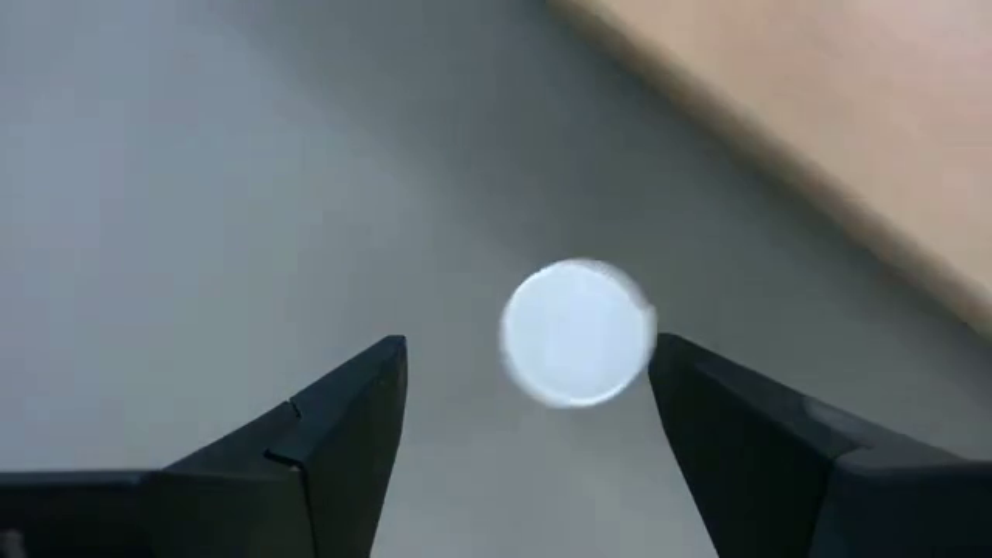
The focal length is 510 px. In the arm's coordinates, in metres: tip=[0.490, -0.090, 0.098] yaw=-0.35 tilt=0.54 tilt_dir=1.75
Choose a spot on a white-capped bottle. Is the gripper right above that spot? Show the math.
White-capped bottle: at (577, 332)
Spot straight below the gripper: (538, 362)
Offset right in the image ≈ 0.010 m
Offset up in the image ≈ 0.007 m
Image right, in the arm's axes = (cos(yaw), sin(yaw)) = (cos(-0.35), sin(-0.35)) = (0.939, -0.343)
Image up, in the arm's axes = (-sin(yaw), cos(yaw)) = (0.343, 0.939)
Move = offset right × image right + offset up × image up = 0.010 × (0.939, -0.343) + 0.007 × (0.343, 0.939) = (0.012, 0.003) m
Goal = tip + move = (0.490, -0.090) + (0.012, 0.003) = (0.502, -0.087) m
Length of the move = √(0.012² + 0.003²) = 0.012 m
Lined up (within 0.02 m)? 0.012 < 0.02, so yes
